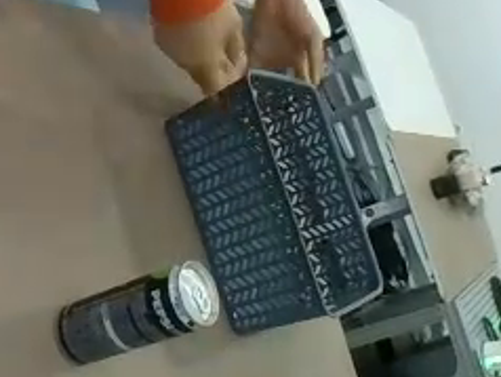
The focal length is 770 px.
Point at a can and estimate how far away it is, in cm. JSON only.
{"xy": [139, 312], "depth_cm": 60.5}
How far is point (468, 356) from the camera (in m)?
2.508
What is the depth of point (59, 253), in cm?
68.9
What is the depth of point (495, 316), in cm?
304.5
